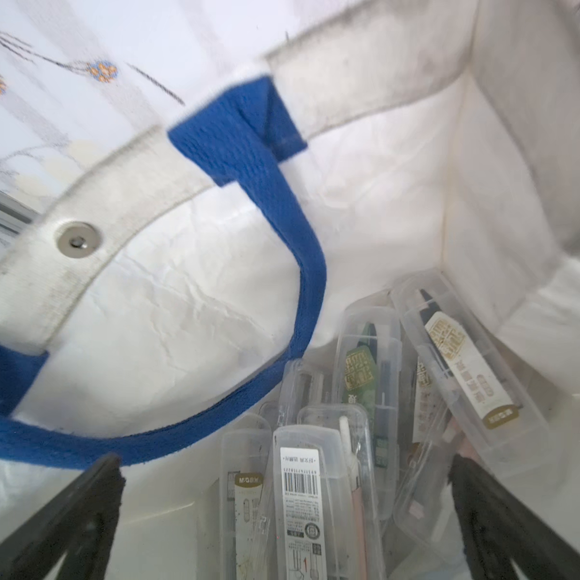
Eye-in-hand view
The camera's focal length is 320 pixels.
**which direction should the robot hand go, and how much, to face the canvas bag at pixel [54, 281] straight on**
left 9.5 cm, then up 3.0 cm

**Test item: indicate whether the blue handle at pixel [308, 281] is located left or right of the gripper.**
right

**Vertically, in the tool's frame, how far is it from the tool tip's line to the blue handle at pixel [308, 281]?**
up 0.4 cm

